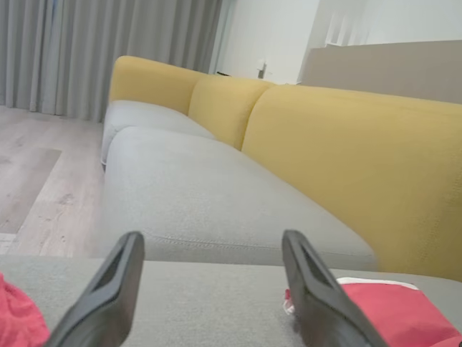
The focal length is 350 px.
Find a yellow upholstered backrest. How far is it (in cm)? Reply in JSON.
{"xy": [428, 172], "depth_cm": 73.2}
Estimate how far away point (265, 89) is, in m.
1.664
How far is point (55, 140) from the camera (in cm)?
238.7
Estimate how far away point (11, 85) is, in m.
3.088
